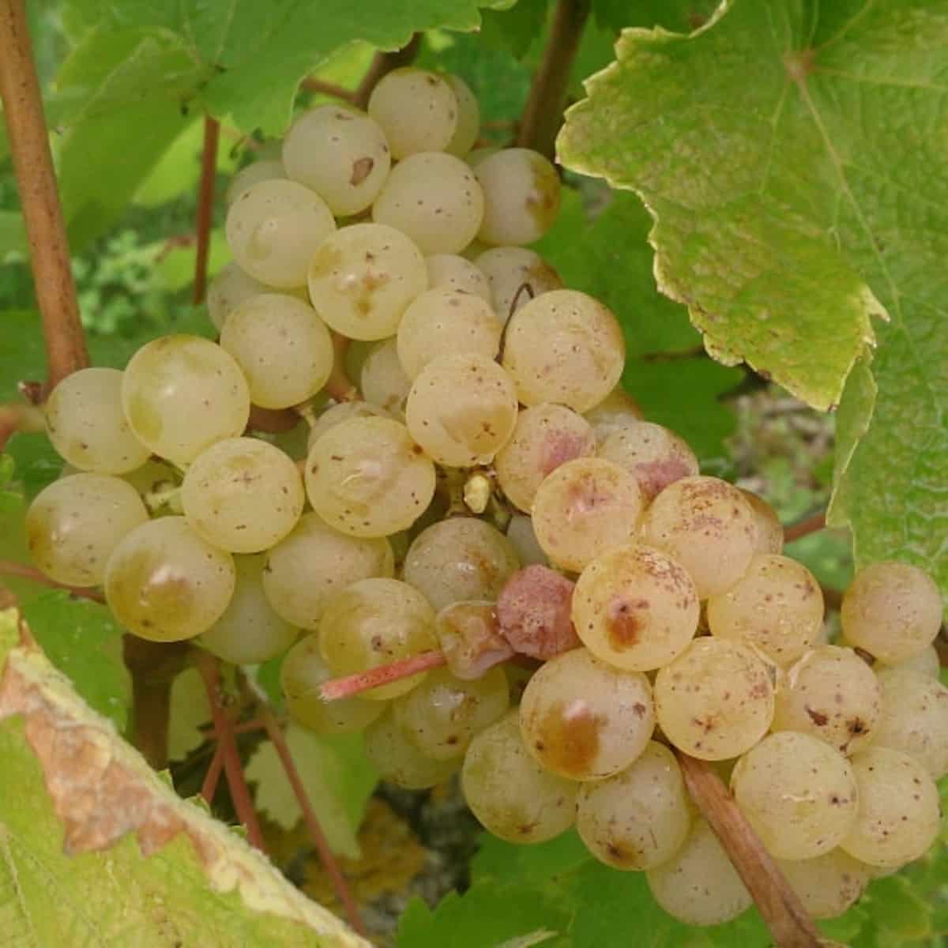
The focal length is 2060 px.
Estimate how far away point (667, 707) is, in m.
0.240
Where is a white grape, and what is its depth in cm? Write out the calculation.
Position in the image: (586, 716)
Opposite edges: (521, 705), (653, 727)
Span in pixels = sqrt((653 - 521)^2 + (727 - 705)^2) = 134 px
Real span ≈ 1.6 cm
Distance from the camera = focal length * real span / span in pixels = 2060 * 1.6 / 134 = 24.6 cm
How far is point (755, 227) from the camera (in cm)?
28.7
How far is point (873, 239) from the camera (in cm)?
30.0
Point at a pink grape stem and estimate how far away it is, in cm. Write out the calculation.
Position in the image: (380, 675)
Opposite edges: (321, 694), (444, 655)
Span in pixels = sqrt((444 - 321)^2 + (694 - 655)^2) = 129 px
Real span ≈ 1.5 cm
Distance from the camera = focal length * real span / span in pixels = 2060 * 1.5 / 129 = 24.0 cm
